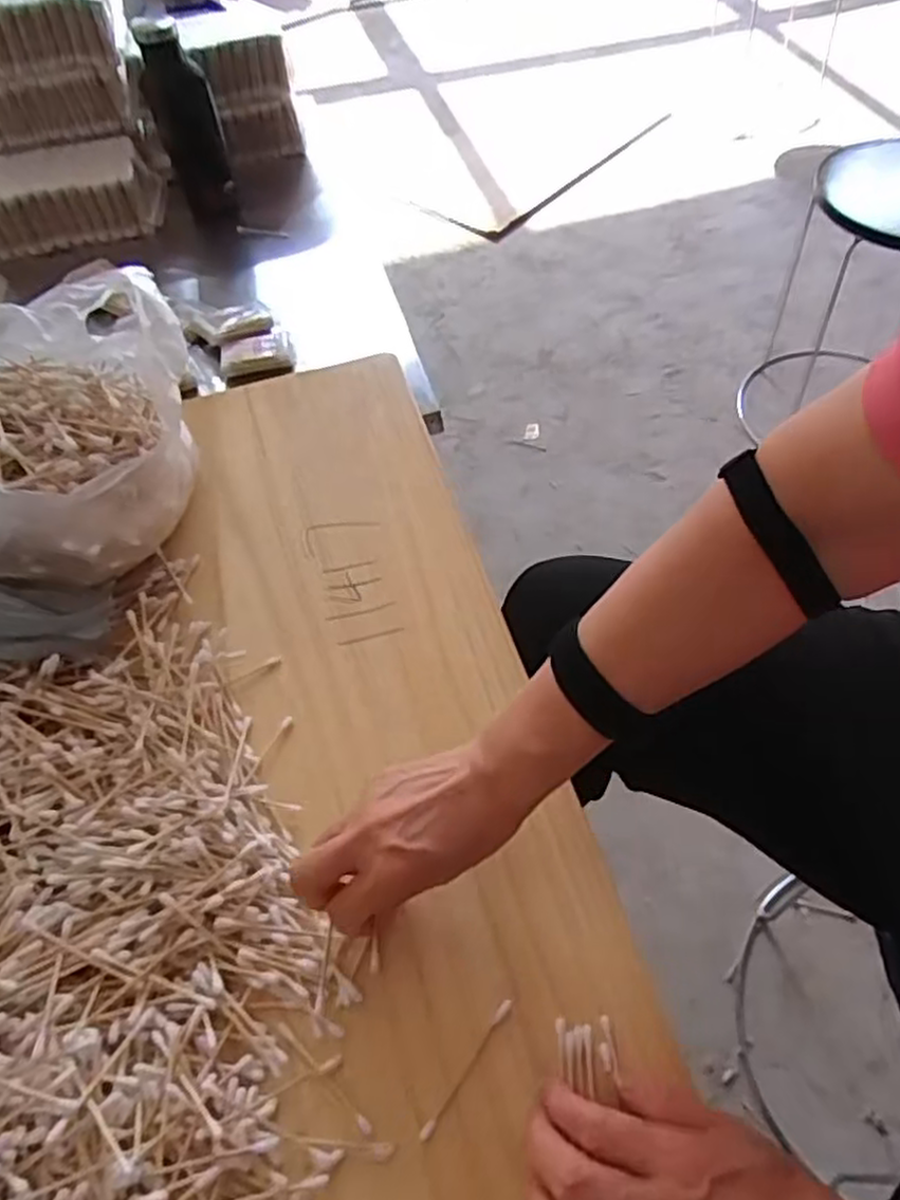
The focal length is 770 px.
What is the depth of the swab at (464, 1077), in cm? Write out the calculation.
Endpoints: (511, 1000), (420, 1143)
Physical size ≈ 8.7 cm
Size in the image = √((511 - 420)² + (1143 - 1000)²) = 169 px
Depth = focal length × physical size / size in the image = 770 × 8.7 / 169 = 39.6 cm
